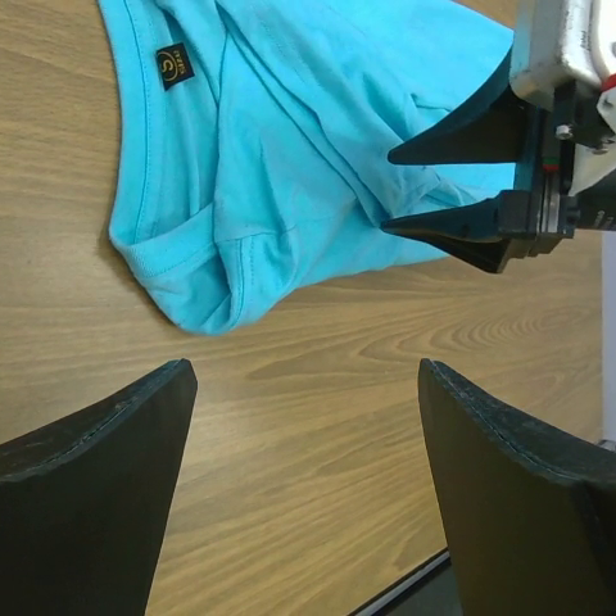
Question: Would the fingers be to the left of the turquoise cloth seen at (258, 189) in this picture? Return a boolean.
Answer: False

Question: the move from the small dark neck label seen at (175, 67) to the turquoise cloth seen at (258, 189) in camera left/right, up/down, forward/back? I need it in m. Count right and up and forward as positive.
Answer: +0.037, -0.053, +0.026

